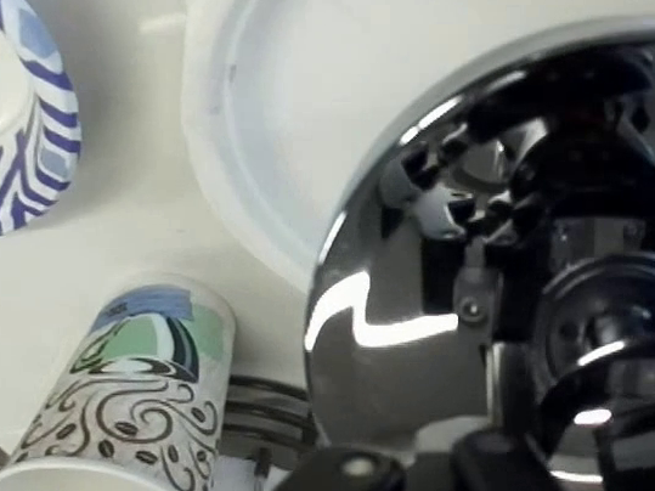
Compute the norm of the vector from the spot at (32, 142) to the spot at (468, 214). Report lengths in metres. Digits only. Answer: 0.222
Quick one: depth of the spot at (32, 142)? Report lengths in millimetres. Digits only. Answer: 345
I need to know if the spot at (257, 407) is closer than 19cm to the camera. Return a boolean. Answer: false
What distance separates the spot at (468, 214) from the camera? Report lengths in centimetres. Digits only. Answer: 16.7
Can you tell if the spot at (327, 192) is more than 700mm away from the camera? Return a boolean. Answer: false
